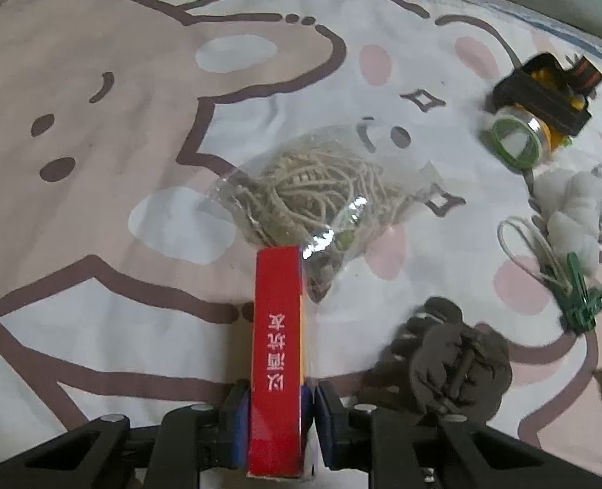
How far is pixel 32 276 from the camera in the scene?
184 mm

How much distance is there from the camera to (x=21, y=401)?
15.1 centimetres

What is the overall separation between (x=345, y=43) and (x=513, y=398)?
0.295m

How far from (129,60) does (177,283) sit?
0.200 m

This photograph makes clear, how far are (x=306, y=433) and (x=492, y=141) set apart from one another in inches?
10.43

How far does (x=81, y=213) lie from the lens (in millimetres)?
212

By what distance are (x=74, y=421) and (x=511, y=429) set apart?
0.219 metres

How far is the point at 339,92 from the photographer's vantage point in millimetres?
299

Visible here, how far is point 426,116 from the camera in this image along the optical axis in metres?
0.298

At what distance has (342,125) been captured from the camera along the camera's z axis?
282 mm

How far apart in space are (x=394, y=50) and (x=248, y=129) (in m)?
0.160

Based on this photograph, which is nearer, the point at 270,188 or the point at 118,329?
the point at 118,329

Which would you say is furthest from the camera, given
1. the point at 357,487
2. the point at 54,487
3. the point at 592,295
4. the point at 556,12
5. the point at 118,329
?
the point at 556,12

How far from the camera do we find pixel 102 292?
0.191 m

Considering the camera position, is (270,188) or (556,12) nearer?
(270,188)

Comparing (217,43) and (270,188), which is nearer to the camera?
(270,188)

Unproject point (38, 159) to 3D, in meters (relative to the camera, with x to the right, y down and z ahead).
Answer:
(-0.168, -0.060, 0.225)

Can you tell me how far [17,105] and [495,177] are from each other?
14.04 inches

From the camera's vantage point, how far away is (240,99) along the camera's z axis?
11.14 inches

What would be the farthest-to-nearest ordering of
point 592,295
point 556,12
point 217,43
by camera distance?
point 556,12 → point 217,43 → point 592,295

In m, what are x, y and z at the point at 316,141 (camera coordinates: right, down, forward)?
(0.010, -0.067, 0.264)

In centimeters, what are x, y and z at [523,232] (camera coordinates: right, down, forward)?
(15.0, -1.2, 25.1)

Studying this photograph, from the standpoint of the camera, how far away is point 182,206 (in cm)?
22.9
